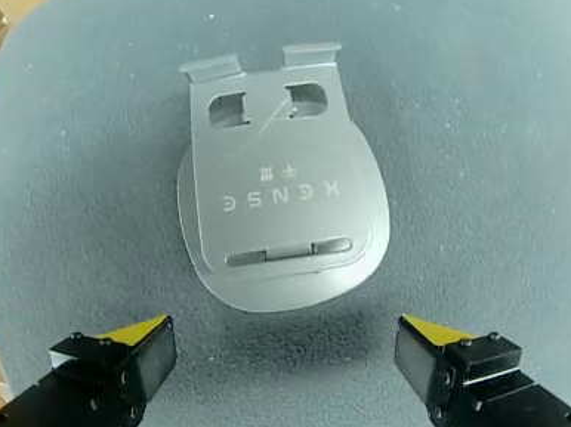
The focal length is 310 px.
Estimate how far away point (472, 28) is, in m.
0.137
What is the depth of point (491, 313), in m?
0.122
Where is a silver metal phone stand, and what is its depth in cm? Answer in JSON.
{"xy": [278, 197], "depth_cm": 10.7}
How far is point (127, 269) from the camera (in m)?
0.127
